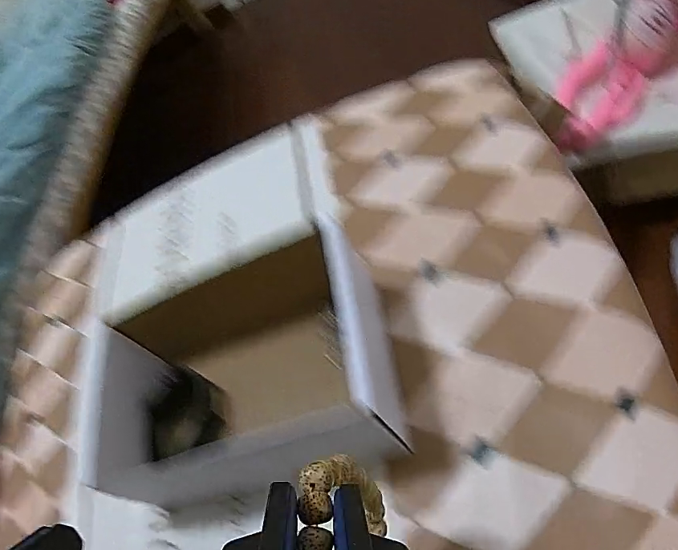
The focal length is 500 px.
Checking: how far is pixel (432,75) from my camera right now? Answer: 44.1 centimetres
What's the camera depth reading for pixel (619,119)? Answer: 63.3 centimetres
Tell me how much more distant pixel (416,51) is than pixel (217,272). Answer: 101.2 centimetres
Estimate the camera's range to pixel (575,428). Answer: 22.7 centimetres
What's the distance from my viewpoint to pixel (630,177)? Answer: 66.5 centimetres
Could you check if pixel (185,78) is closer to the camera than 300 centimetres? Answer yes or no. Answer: yes
